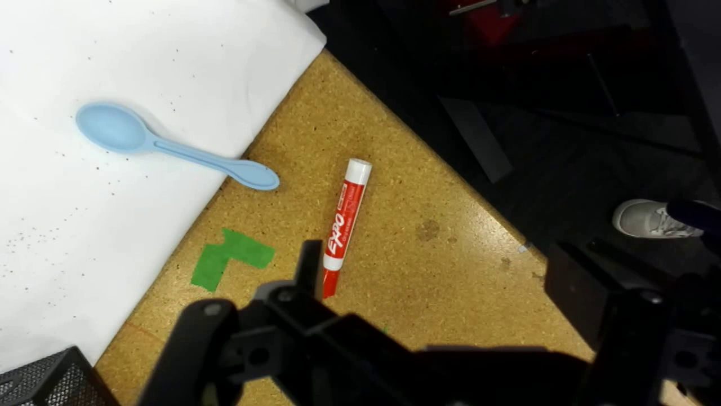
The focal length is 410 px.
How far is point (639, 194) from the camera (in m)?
1.16
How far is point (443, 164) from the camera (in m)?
0.33
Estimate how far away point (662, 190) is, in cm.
116.4
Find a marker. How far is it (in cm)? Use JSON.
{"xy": [345, 217], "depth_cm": 31.3}
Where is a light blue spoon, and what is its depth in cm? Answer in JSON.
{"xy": [115, 127], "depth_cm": 29.0}
